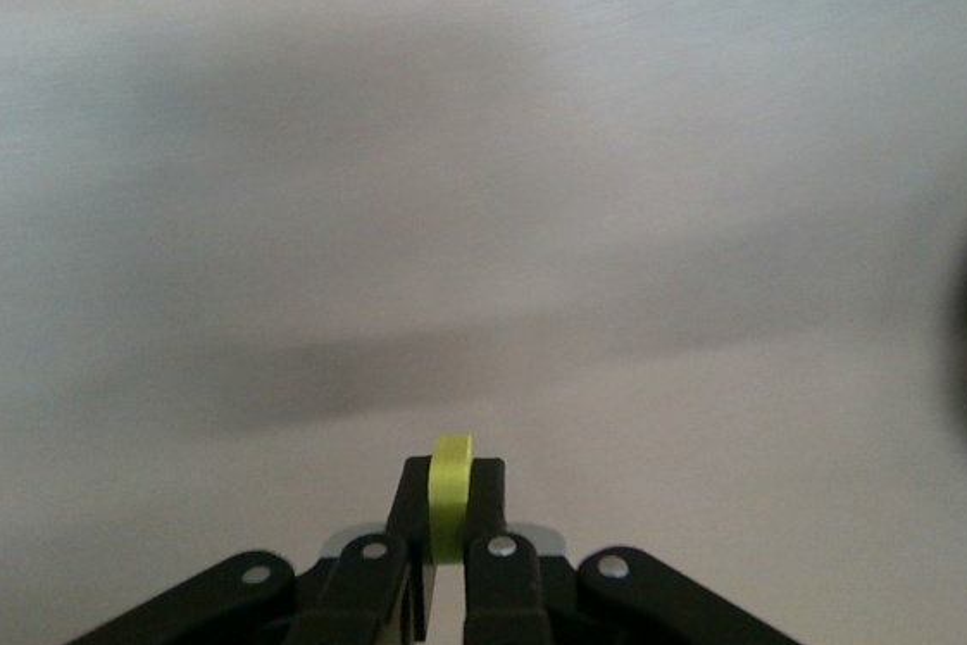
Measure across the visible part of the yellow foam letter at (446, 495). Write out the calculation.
Actual span ~ 2.7 cm
Opposite edges: (440, 563), (453, 435)
Span in the image = sqrt((453 - 440)**2 + (563 - 435)**2) = 129 px
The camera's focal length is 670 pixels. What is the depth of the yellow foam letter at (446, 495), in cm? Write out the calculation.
Depth = focal length * actual span / span in the image = 670 * 2.7 / 129 = 14.0 cm
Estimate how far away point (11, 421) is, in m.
0.237
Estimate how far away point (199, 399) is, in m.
0.237
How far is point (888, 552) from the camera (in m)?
0.269
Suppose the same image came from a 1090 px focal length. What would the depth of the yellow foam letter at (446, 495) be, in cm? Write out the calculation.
Depth = focal length * actual span / span in the image = 1090 * 2.7 / 129 = 22.8 cm
